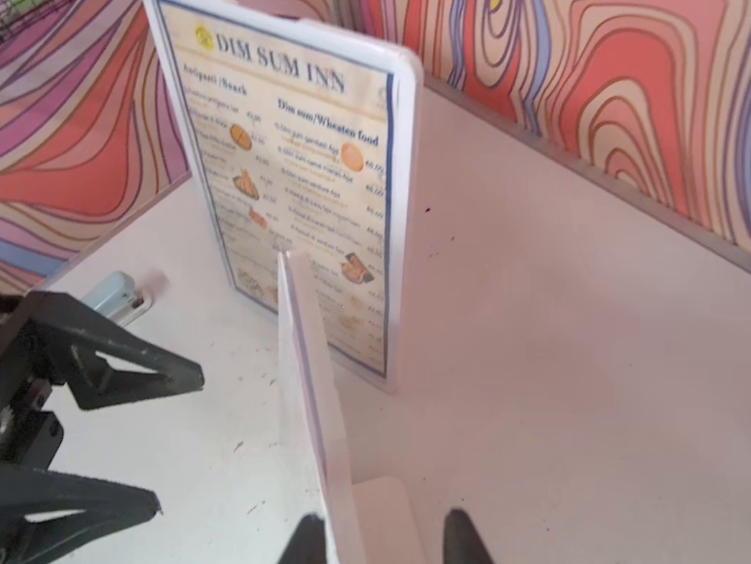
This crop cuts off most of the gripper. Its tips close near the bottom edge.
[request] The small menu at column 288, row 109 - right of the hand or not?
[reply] no
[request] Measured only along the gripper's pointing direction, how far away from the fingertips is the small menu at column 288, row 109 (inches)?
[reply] 11.0
